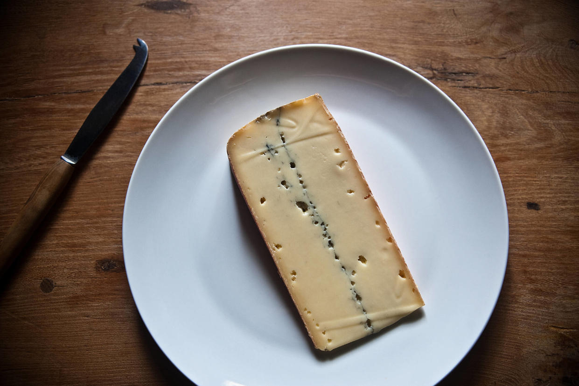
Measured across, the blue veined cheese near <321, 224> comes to 7 centimetres.
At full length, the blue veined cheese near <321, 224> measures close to 15 centimetres.
